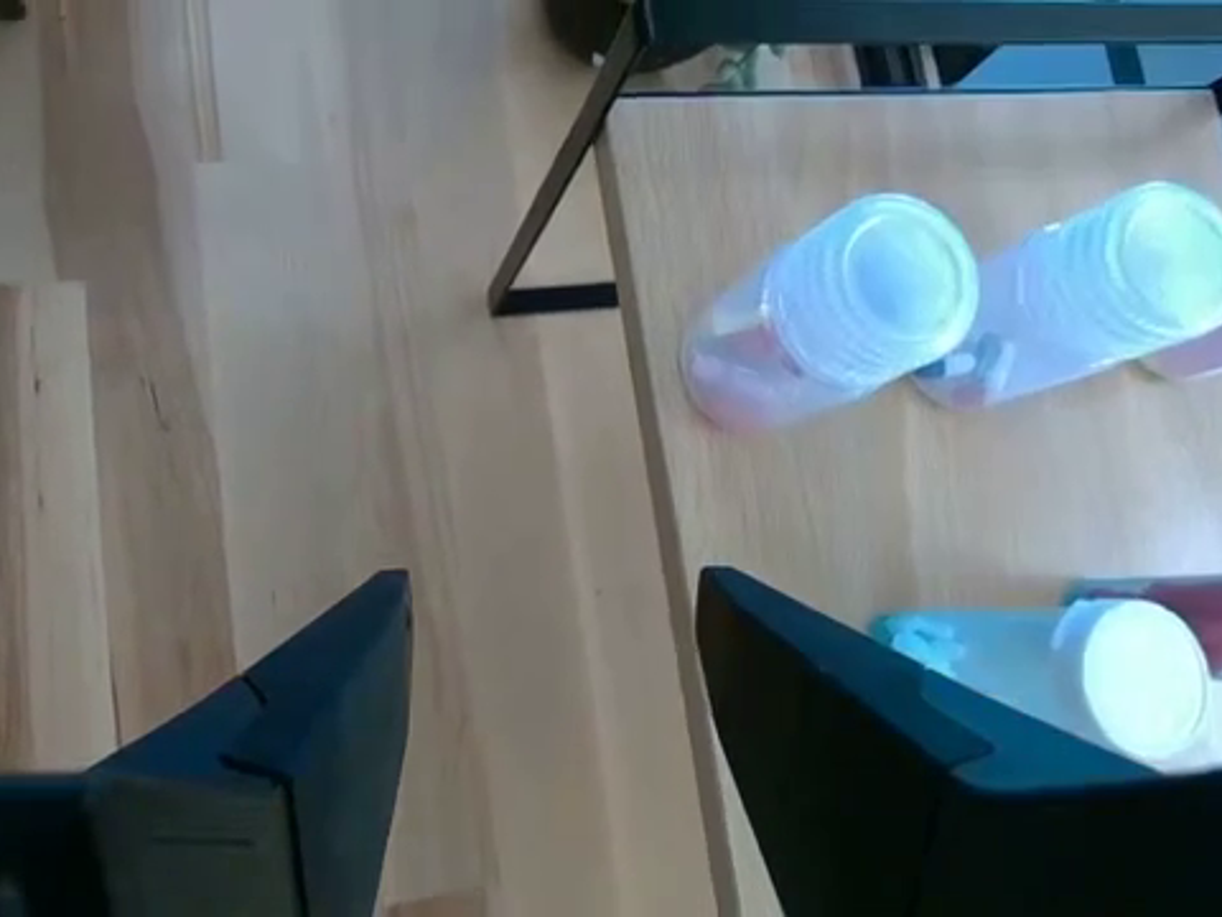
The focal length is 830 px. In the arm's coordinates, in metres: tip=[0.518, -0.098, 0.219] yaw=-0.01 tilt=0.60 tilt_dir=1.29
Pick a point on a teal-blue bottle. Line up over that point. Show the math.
Teal-blue bottle: at (1047, 655)
Spot straight below the gripper: (416, 626)
Gap right in the picture ~ 0.095 m
Gap up in the picture ~ -0.008 m
Picture right, in the arm's axes = (cos(yaw), sin(yaw)) = (cos(-0.01), sin(-0.01)) = (1.000, -0.010)
Picture up, in the arm's axes = (-sin(yaw), cos(yaw)) = (0.010, 1.000)
Move = gap right * picture right + gap up * picture up = 0.095 * (1.000, -0.010) + (-0.008) * (0.010, 1.000) = (0.095, -0.009) m
New position = tip + move = (0.518, -0.098) + (0.095, -0.009) = (0.613, -0.107) m
Length of the move = sqrt(0.095**2 + (-0.009)**2) = 0.095 m
Lined up before moving (within 0.02 m)? 0.095 >= 0.02, so no
